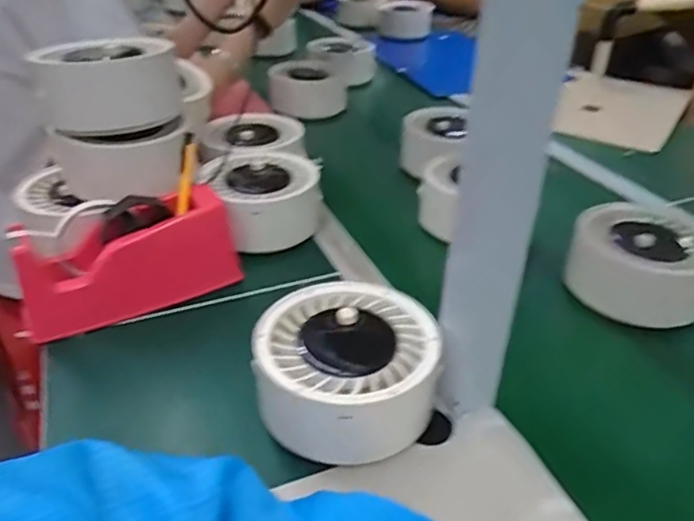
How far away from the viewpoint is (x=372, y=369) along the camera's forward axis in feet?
1.40

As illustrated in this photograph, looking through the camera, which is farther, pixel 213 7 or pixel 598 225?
pixel 213 7

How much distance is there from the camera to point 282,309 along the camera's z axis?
47.6 centimetres

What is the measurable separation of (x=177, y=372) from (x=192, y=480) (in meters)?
0.32

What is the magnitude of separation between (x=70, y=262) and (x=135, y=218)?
80 millimetres

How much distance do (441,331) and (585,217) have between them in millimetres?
282

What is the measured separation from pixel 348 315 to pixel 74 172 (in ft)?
1.18

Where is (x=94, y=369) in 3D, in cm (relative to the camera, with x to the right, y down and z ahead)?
(-24.8, 10.7, 57.3)

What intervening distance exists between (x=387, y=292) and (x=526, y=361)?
0.735 ft

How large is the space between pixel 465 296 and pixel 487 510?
0.490 ft

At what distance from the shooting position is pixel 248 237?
24.95 inches

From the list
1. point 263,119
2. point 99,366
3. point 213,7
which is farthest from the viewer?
point 213,7

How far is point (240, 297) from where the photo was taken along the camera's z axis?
60.6 cm

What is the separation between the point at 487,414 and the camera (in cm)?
47.0

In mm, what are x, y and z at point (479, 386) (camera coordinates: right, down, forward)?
(106, 101, 466)

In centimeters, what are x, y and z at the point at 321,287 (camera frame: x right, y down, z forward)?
(-2.1, 2.4, 50.0)

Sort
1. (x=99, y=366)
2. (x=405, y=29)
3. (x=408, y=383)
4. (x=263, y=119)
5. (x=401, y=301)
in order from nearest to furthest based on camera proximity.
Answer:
(x=408, y=383)
(x=401, y=301)
(x=99, y=366)
(x=263, y=119)
(x=405, y=29)

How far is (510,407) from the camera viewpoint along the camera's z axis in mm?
629

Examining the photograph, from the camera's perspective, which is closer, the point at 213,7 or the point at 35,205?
the point at 35,205

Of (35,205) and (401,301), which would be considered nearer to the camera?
(401,301)

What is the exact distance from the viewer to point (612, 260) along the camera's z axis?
573 mm

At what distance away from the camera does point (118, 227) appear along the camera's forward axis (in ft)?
1.84

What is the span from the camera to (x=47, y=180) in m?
0.64
